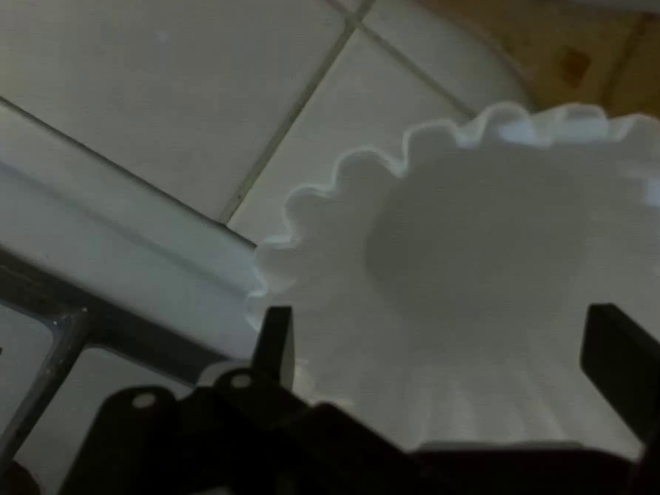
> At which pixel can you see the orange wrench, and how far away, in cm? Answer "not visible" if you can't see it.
not visible
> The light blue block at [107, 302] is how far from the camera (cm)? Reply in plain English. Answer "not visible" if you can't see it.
not visible
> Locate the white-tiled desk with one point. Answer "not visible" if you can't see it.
[123, 82]
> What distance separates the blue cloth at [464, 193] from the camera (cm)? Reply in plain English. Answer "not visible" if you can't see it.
not visible
